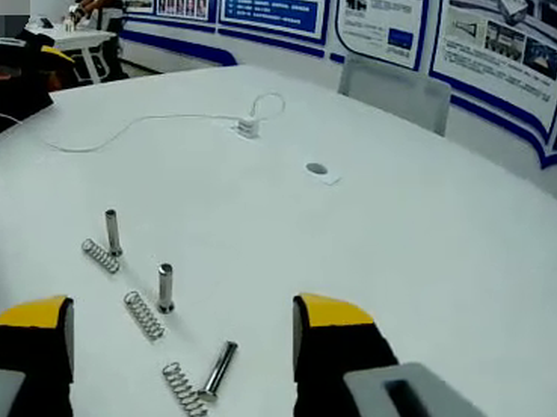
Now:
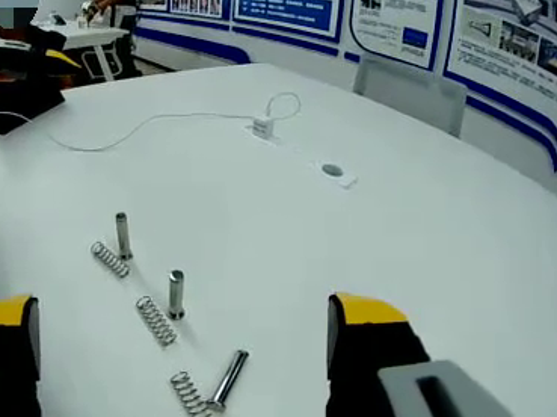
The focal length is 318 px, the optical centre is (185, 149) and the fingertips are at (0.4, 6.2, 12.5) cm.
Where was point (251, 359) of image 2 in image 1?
[240, 350]
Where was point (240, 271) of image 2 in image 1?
[227, 265]
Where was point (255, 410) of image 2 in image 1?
[247, 400]
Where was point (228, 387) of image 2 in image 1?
[219, 377]
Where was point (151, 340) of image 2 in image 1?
[140, 334]
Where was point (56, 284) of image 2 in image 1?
[49, 282]
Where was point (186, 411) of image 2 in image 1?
[178, 402]
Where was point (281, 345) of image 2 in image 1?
[267, 337]
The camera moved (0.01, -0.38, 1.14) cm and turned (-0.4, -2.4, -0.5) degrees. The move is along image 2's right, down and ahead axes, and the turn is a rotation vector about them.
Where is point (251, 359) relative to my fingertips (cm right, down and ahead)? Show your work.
Same point in image 1: (240, 350)
Lens distortion: too large to triangulate
Depth ≈ 22.6 cm
Right of the camera ≈ 5.6 cm
Down from the camera ≈ 18.0 cm
From the fingertips = (right, down, depth) - fingertips = (5.6, 18.0, 22.6) - (0.4, 6.2, 12.5) = (5.2, 11.8, 10.1) cm
Would the fingertips close on that exact spot? no
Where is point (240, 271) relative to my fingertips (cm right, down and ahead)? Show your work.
Same point in image 1: (227, 265)
Lens distortion: small
Corrected for the turn = (227, 265) rotated by (0.4, 2.4, 0.5) degrees = (240, 264)
Parallax in y = 264 - 271 = -7 px, too small to triangulate
Depth ≈ 32.2 cm
Right of the camera ≈ 6.0 cm
Down from the camera ≈ 13.1 cm
From the fingertips = (right, down, depth) - fingertips = (6.0, 13.1, 32.2) - (0.4, 6.2, 12.5) = (5.6, 6.9, 19.7) cm
Would the fingertips close on that exact spot? no
